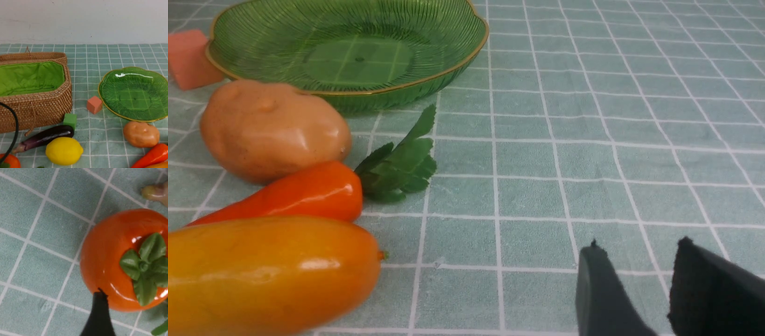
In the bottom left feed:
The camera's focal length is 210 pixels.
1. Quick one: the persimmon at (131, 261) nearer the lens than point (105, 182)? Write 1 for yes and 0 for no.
1
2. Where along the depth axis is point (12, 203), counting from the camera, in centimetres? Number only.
16.8
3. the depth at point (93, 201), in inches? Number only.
7.8
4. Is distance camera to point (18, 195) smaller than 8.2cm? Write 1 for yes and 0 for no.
0
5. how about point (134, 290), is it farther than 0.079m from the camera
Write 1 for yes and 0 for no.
1
